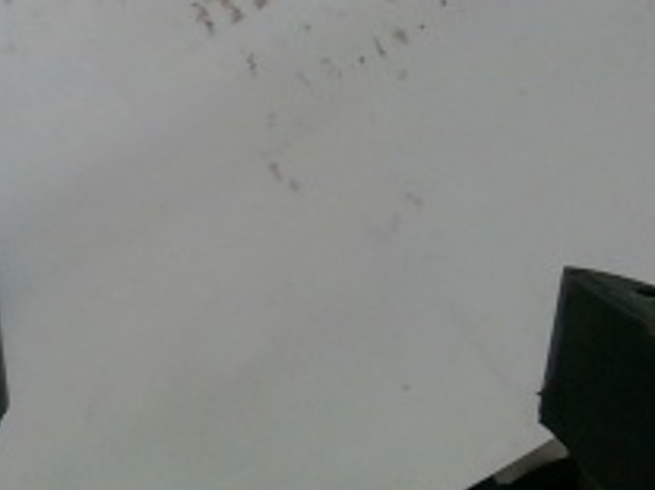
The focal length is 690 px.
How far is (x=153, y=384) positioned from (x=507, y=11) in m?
0.22

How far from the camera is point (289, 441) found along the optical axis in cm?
29.6

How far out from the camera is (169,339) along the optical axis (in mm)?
282

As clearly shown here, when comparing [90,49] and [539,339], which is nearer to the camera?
[90,49]

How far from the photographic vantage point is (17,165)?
26.5 centimetres

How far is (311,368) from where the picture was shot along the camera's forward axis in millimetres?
296

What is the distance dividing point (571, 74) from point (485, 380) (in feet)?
0.45

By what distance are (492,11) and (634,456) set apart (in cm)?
25.2

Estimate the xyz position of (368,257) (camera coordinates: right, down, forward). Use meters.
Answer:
(0.016, 0.005, 0.299)

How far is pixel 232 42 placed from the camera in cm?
28.2

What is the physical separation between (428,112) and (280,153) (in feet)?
0.21

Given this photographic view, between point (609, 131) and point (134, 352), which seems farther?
point (609, 131)

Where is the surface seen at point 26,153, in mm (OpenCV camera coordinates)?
(-123, -38, 265)

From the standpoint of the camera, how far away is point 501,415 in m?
0.32

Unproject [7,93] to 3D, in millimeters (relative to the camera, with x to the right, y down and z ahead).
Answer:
(-130, -62, 263)

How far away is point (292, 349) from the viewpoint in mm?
294

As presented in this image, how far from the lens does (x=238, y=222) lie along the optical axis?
0.939 feet

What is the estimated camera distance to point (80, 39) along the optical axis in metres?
0.27

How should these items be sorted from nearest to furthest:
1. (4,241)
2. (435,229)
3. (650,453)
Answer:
(650,453), (4,241), (435,229)

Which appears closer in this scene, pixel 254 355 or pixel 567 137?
pixel 254 355

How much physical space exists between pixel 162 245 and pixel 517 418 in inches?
6.75

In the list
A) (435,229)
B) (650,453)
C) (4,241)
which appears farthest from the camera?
(435,229)

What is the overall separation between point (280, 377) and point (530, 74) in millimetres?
166
